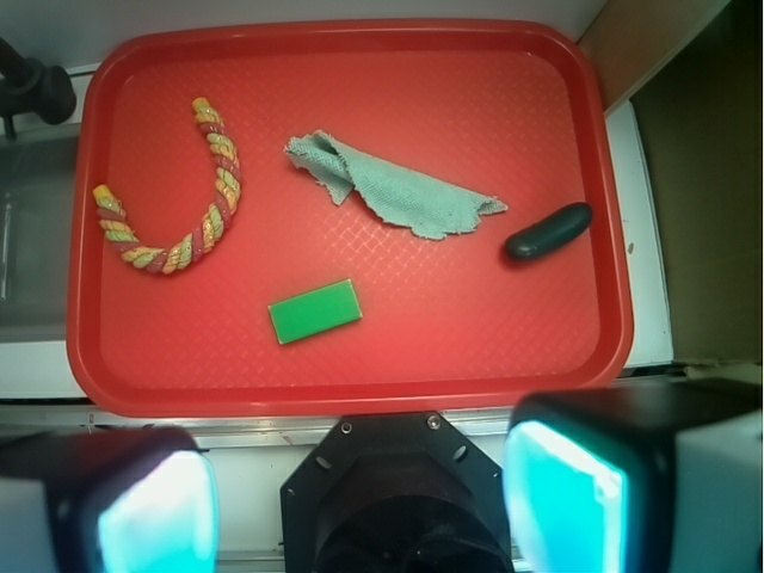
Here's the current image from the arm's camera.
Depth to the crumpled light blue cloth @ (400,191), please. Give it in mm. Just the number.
290
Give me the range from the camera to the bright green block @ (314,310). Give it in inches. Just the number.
11.0
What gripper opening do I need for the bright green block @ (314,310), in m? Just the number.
0.030
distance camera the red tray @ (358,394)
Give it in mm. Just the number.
277
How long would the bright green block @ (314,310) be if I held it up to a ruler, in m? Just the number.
0.062
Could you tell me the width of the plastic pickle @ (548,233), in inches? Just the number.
1.0
